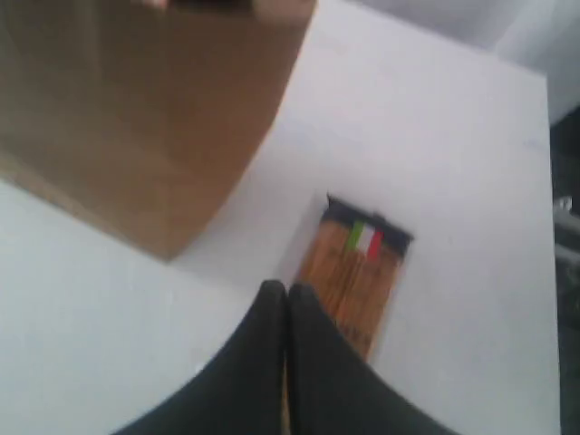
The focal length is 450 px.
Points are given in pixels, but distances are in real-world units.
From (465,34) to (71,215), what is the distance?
2.103 ft

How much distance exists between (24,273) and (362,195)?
0.315 m

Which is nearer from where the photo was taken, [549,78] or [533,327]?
[533,327]

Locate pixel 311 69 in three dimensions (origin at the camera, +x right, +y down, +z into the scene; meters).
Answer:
(0.028, -0.161, 0.557)

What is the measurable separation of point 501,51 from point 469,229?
1.294 feet

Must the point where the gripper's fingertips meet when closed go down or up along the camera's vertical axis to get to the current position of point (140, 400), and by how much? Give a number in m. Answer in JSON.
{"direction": "down", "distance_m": 0.114}

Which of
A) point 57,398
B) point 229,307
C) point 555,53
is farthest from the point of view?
point 555,53

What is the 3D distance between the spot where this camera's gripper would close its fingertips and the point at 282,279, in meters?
0.285

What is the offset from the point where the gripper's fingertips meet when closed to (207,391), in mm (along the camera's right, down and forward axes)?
(-14, -5, -53)

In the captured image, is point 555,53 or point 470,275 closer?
point 470,275

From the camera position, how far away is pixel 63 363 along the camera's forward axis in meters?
0.331

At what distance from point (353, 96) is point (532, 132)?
24.1 centimetres

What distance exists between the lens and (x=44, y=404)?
31.6 centimetres

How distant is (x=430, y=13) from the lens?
0.712 meters

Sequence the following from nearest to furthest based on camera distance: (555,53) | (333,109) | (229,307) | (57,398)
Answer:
(57,398) < (229,307) < (333,109) < (555,53)

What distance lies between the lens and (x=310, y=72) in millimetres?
554

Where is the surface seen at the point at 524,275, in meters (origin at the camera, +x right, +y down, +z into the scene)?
(0.243, 0.079, 0.465)

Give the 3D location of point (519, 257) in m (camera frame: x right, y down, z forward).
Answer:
(0.243, 0.063, 0.475)

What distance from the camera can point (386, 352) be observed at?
15.39 inches

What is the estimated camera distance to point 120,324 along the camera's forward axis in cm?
35.3

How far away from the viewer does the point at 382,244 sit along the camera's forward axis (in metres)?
0.413

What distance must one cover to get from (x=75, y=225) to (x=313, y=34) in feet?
1.252

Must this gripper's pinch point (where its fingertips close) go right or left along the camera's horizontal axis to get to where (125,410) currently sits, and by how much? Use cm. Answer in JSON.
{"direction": "left", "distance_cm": 11.9}

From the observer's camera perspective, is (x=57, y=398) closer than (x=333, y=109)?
Yes

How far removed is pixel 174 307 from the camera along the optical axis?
369 mm

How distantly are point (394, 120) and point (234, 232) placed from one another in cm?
25.2

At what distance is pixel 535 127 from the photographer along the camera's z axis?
1.935 ft
